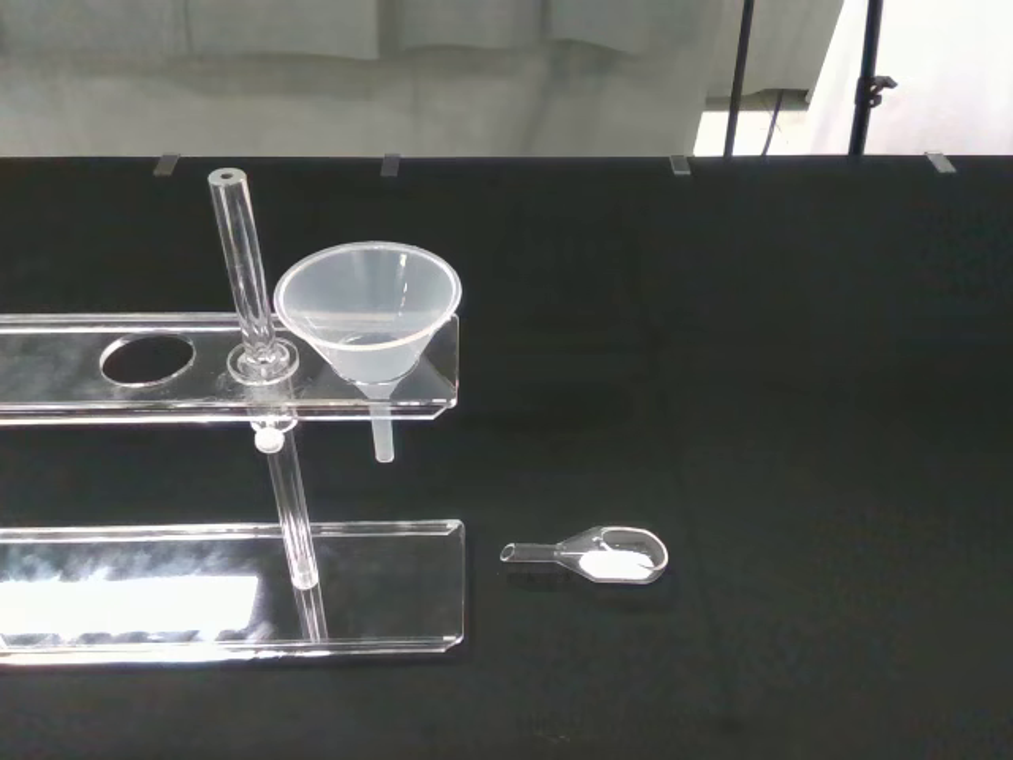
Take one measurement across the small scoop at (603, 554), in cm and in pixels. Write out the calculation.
True size ≈ 10.5 cm
Edge pixels: (502, 550), (667, 557)
Apparent size = √((667 − 502)² + (557 − 550)²) = 165 px
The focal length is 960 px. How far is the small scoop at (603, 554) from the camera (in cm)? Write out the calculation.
Depth = focal length × true size ÷ apparent size = 960 × 10.5 ÷ 165 = 61.1 cm
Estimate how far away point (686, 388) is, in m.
0.764
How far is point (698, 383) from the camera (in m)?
0.768
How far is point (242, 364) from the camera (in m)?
0.484
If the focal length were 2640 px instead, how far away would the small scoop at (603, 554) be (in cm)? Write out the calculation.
Depth = focal length × true size ÷ apparent size = 2640 × 10.5 ÷ 165 = 168.0 cm
